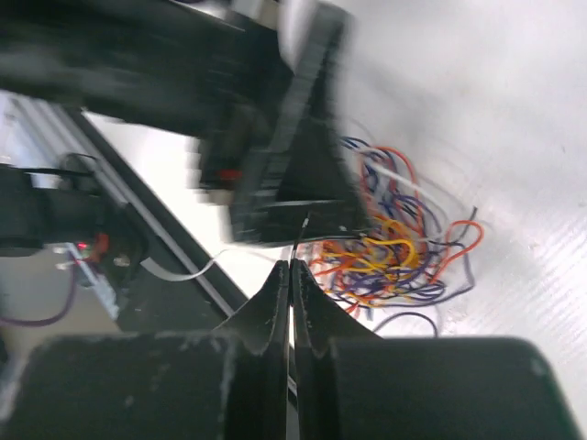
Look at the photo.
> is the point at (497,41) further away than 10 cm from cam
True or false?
true
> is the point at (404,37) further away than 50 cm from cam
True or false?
false
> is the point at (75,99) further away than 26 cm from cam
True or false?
false
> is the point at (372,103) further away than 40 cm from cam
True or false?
false
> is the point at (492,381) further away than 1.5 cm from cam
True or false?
true
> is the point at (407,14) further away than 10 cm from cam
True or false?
true
